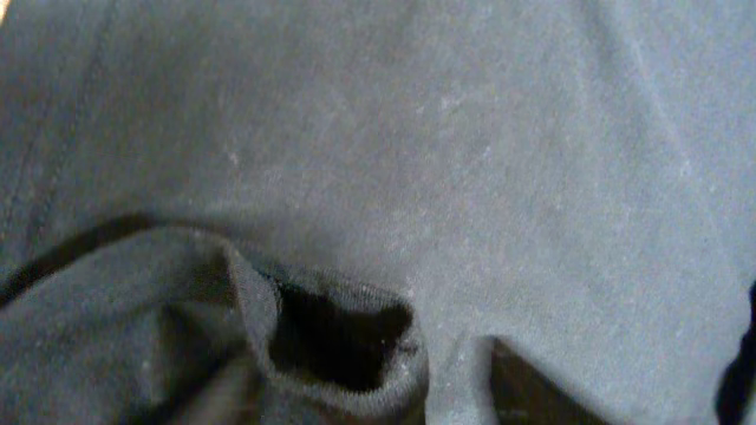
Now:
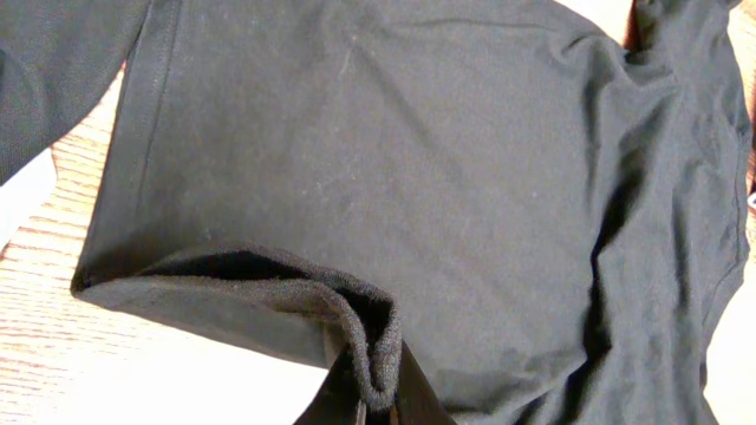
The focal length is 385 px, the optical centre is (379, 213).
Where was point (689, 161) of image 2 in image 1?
out of view
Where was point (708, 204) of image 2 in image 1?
out of view
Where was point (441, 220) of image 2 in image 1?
[600, 202]
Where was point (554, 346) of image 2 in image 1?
[688, 410]
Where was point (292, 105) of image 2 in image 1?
out of view
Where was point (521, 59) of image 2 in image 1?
out of view
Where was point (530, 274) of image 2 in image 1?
[684, 304]
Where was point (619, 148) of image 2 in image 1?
out of view
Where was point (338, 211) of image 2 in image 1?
[464, 156]
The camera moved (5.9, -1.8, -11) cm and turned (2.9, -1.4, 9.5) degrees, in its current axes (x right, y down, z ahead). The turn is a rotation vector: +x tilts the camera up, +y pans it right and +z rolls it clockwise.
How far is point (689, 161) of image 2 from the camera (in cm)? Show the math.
Same point in image 1: out of view, so can't triangulate
Depth ≈ 39.8 cm
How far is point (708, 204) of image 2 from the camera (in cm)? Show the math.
Same point in image 1: out of view, so can't triangulate
Depth ≈ 41.2 cm
